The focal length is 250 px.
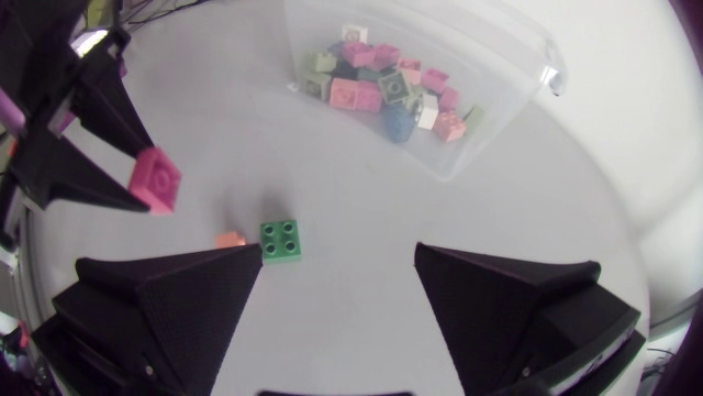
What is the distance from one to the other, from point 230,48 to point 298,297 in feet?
1.40

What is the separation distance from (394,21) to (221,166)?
0.22 m

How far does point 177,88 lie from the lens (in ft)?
1.04

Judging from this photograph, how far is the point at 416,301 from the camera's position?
0.20 metres

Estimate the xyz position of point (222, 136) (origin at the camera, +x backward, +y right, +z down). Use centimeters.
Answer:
(-27.0, -14.2, -5.7)

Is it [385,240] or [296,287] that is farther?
[385,240]

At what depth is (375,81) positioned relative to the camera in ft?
0.74

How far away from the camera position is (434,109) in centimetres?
20.3

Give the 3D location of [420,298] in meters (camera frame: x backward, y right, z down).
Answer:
(-0.197, 0.069, 0.100)

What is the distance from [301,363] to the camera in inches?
6.34

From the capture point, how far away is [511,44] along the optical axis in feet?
0.71

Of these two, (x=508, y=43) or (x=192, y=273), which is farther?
(x=508, y=43)

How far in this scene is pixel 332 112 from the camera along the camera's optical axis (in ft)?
0.99

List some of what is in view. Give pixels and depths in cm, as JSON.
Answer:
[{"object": "pink brick", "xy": [154, 179], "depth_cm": 11.9}, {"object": "green brick", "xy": [280, 241], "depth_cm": 19.5}]

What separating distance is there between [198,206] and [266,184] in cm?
7.5

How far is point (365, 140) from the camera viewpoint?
11.15 inches

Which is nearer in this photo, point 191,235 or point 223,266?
point 223,266

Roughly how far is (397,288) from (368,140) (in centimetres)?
16.5
